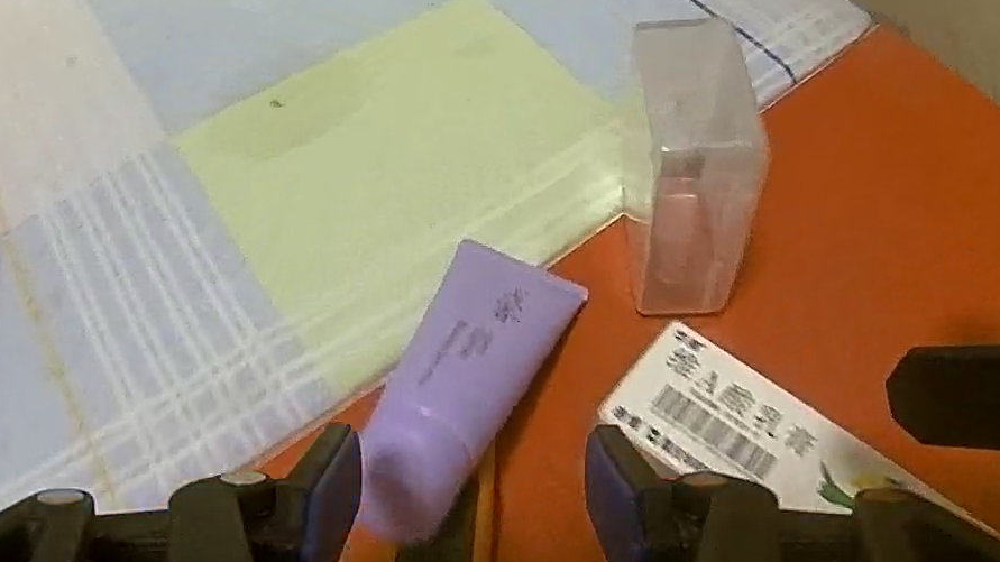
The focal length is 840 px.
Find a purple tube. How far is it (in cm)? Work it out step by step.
Location: (497, 313)
Edges: (396, 368), (503, 423)
Apparent span = √((503 − 396)² + (423 − 368)²) = 120 px
Actual span ≈ 3.2 cm
Distance = focal length × actual span ÷ apparent span = 840 × 3.2 ÷ 120 = 22.4 cm
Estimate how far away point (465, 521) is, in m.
0.212
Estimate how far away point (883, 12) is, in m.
0.840
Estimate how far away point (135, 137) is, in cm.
31.4
